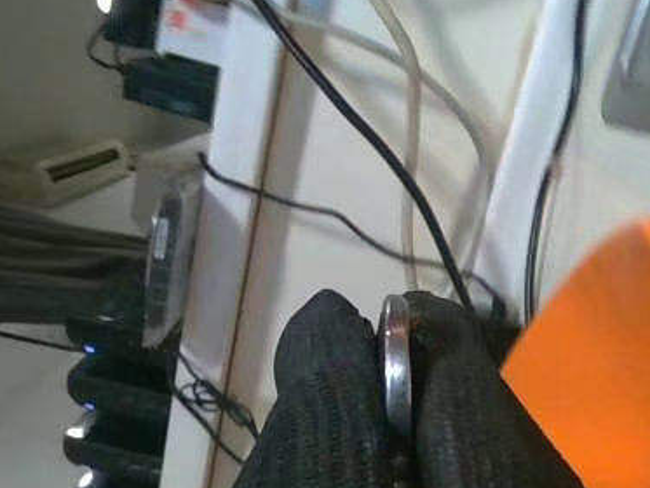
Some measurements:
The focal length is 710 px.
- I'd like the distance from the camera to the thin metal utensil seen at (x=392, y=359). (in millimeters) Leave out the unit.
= 79
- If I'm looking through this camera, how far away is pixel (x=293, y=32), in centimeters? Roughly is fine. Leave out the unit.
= 49
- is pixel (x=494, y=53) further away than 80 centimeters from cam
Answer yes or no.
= no
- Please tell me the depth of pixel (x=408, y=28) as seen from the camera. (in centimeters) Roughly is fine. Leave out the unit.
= 50
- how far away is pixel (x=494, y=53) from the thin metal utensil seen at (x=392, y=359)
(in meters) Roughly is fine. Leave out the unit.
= 0.46
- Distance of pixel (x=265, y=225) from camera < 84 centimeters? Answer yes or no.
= yes
